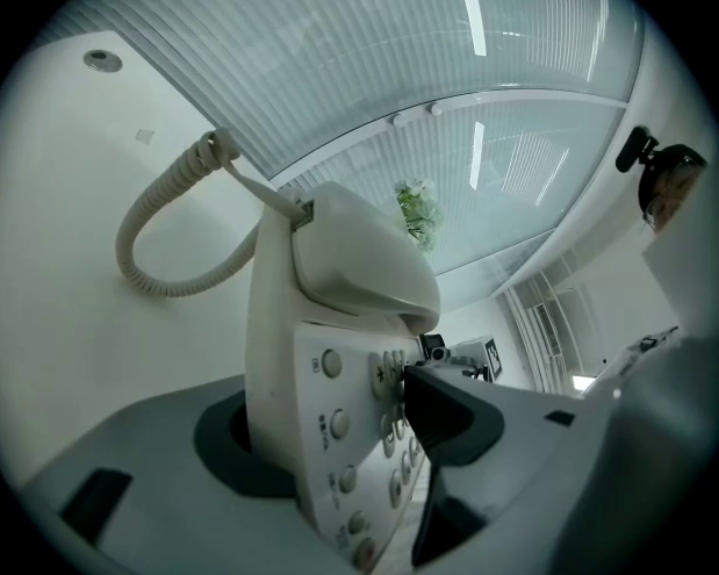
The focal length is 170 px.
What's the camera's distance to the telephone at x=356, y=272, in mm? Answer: 52mm.
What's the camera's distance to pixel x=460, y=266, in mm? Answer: 1169mm.
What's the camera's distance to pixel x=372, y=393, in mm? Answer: 69mm.
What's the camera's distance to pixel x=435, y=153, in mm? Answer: 400mm.
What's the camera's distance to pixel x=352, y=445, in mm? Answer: 51mm.
